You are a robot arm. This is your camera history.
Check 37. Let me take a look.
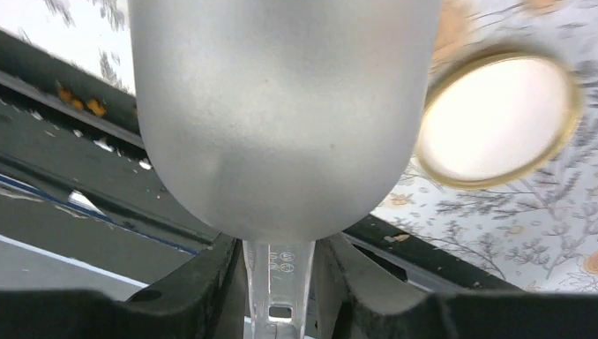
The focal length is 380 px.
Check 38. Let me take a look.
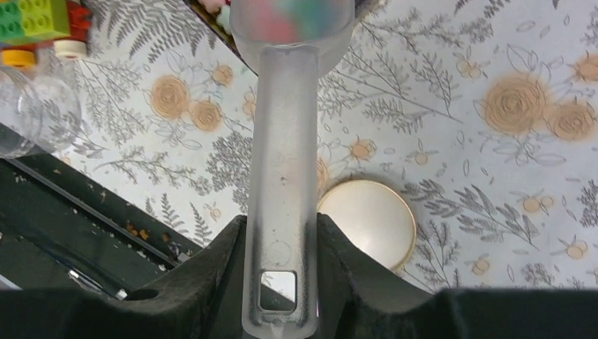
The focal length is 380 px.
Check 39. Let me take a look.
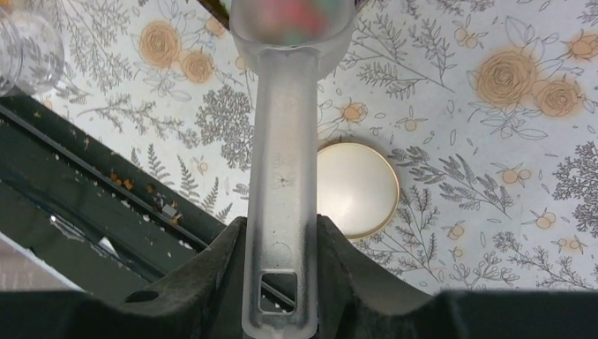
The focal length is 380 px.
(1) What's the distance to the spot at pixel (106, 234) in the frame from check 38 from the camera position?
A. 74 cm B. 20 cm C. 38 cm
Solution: C
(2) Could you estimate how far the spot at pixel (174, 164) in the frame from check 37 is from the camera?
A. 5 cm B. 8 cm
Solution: B
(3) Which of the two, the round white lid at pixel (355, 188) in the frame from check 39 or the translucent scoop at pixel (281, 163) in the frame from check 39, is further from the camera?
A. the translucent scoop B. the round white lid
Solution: B
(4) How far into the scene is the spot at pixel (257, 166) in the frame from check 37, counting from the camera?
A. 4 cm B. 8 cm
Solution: B
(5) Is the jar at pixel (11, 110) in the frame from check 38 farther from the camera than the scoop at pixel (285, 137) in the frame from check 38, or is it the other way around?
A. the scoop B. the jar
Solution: B
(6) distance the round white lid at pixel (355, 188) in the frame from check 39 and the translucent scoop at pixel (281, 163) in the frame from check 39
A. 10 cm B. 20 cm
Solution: B
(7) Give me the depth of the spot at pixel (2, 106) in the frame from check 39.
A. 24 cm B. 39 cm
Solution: B
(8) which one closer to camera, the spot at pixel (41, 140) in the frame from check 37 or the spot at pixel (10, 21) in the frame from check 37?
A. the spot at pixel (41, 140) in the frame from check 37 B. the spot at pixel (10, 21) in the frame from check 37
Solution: B
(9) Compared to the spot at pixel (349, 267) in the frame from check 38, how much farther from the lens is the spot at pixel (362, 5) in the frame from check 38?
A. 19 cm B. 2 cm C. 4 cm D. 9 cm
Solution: A
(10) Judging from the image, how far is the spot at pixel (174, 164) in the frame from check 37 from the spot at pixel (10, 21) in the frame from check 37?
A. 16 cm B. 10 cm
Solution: A
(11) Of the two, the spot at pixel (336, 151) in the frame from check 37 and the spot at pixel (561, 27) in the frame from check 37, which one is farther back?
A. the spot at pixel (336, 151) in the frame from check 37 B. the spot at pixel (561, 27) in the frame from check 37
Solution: B
